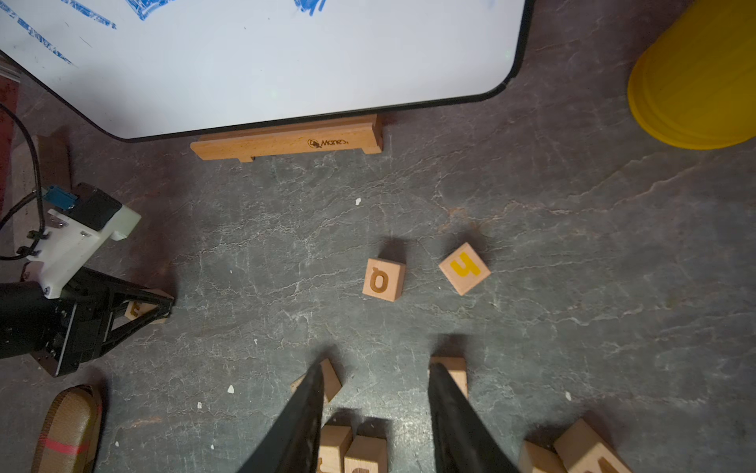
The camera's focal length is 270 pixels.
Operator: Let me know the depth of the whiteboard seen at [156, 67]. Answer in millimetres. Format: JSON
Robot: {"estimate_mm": 218}
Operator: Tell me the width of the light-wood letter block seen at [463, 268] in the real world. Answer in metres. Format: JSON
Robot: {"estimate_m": 0.029}
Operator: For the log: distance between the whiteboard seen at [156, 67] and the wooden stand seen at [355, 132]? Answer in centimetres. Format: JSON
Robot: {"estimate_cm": 17.2}
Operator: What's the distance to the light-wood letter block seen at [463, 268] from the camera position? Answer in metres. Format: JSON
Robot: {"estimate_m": 0.211}
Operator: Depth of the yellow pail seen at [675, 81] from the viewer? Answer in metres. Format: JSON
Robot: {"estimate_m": 0.172}
